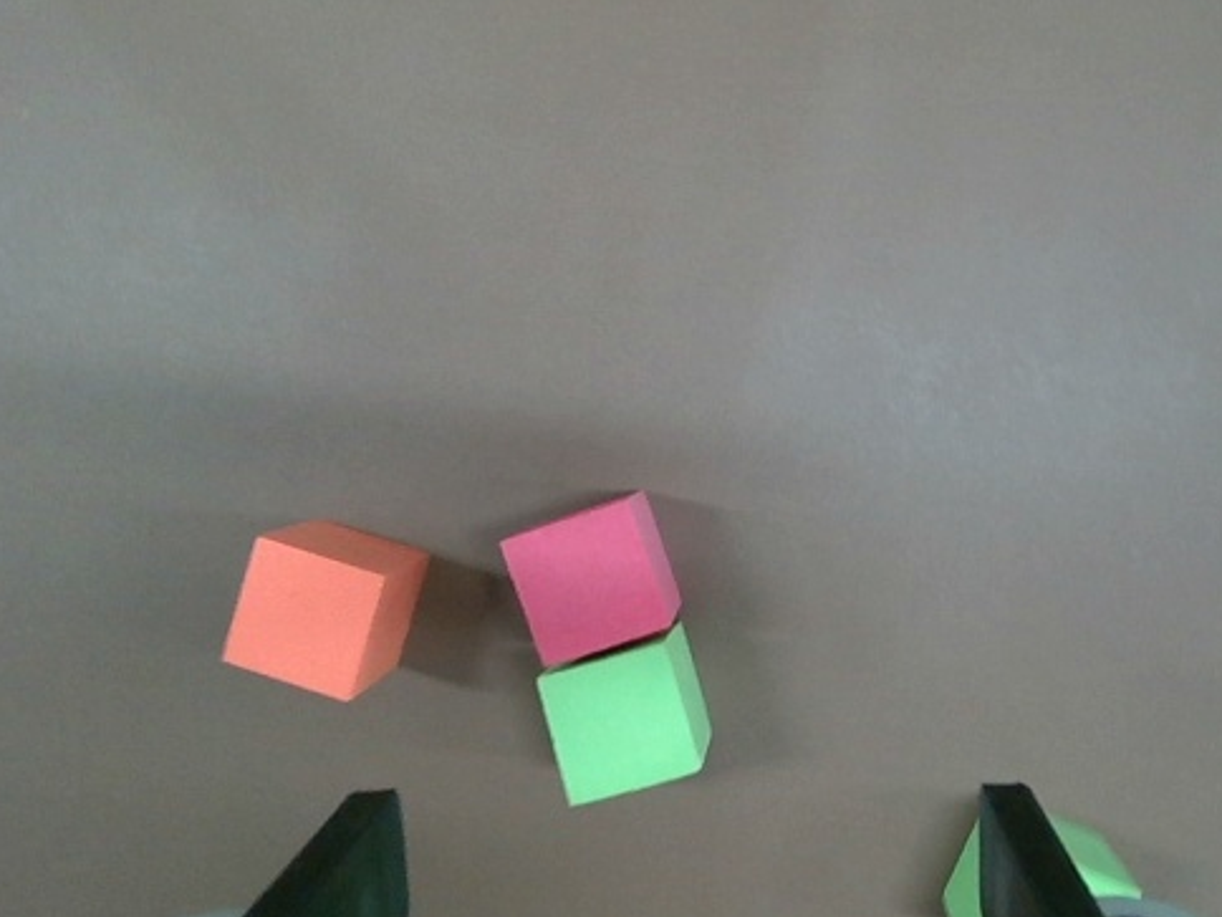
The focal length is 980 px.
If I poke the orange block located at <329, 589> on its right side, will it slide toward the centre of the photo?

no

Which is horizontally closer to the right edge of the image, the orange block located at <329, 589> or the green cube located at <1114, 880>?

the green cube

